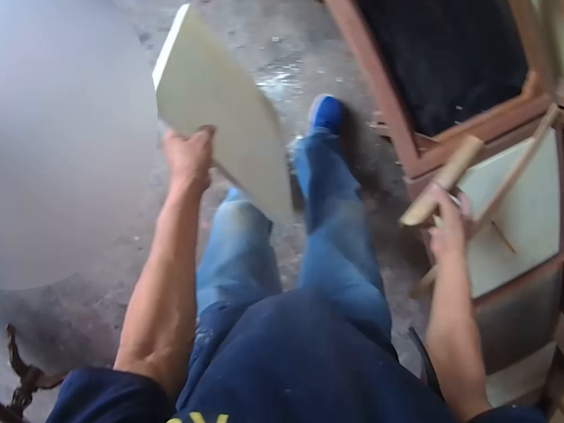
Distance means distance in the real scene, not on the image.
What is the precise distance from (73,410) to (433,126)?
771 millimetres

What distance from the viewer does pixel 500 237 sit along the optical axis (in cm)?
77.5

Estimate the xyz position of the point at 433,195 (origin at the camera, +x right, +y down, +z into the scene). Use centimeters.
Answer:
(26.7, -3.0, 56.0)

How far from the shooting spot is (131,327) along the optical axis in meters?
0.344

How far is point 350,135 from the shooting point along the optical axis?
1.131 metres

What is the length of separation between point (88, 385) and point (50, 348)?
2.114m

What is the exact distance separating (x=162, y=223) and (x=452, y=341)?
0.408 meters

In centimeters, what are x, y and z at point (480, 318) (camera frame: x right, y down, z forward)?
(63.8, 32.7, 91.3)

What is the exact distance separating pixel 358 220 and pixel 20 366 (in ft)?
6.915

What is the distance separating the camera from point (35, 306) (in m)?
1.551

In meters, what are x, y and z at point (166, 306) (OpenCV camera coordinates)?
(-0.132, 0.110, 0.368)

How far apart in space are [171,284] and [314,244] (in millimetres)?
344

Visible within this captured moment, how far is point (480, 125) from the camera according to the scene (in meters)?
0.638

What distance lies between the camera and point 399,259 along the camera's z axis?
129.9 centimetres

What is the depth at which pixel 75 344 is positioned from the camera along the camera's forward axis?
66.19 inches

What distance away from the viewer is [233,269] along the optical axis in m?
0.602

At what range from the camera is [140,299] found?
36.9 cm
